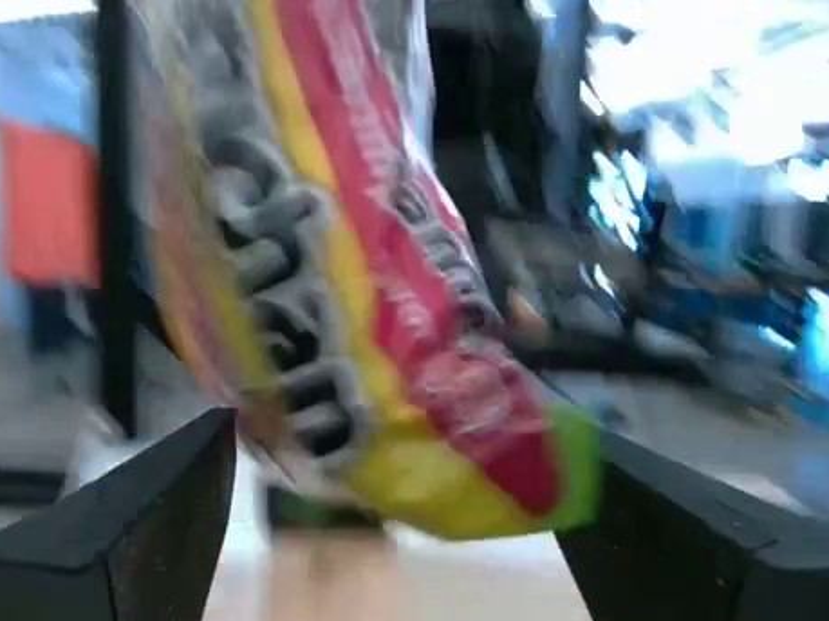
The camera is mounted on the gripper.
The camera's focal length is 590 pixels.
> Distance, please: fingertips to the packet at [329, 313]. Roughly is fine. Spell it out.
thirty-four millimetres
